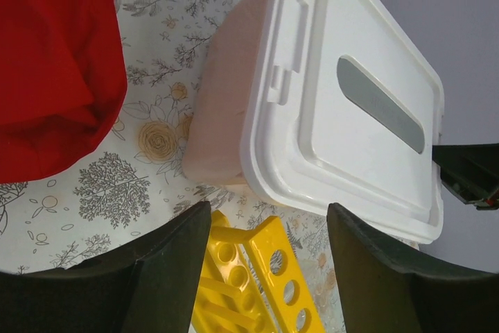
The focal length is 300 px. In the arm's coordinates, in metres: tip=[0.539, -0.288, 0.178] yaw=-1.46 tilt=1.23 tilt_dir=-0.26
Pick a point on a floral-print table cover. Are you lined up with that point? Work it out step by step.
Floral-print table cover: pixel (55, 220)
Going straight down, the gripper lands at: (139, 216)
Offset right in the image ~ -0.062 m
Offset up in the image ~ -0.004 m
Image right, in the arm's axes = (cos(yaw), sin(yaw)) = (cos(-1.46), sin(-1.46)) = (0.111, -0.994)
Image up, in the arm's axes = (-sin(yaw), cos(yaw)) = (0.994, 0.111)
Move = offset right * image right + offset up * image up = -0.062 * (0.111, -0.994) + (-0.004) * (0.994, 0.111) = (-0.011, 0.061) m
New position = tip + move = (0.539, -0.288) + (-0.011, 0.061) = (0.528, -0.227) m
Length of the move = sqrt((-0.011)**2 + 0.061**2) = 0.062 m
Lined up (within 0.02 m)? 0.062 >= 0.02, so no
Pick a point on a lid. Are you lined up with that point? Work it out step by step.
Lid: pixel (340, 134)
Going straight down, the gripper lands at: (139, 216)
Offset right in the image ~ 0.070 m
Offset up in the image ~ 0.055 m
Image right, in the arm's axes = (cos(yaw), sin(yaw)) = (cos(-1.46), sin(-1.46)) = (0.111, -0.994)
Image up, in the arm's axes = (-sin(yaw), cos(yaw)) = (0.994, 0.111)
Move = offset right * image right + offset up * image up = 0.070 * (0.111, -0.994) + 0.055 * (0.994, 0.111) = (0.062, -0.063) m
New position = tip + move = (0.539, -0.288) + (0.062, -0.063) = (0.601, -0.351) m
Length of the move = sqrt(0.062**2 + (-0.063)**2) = 0.088 m
Lined up (within 0.02 m)? 0.088 >= 0.02, so no
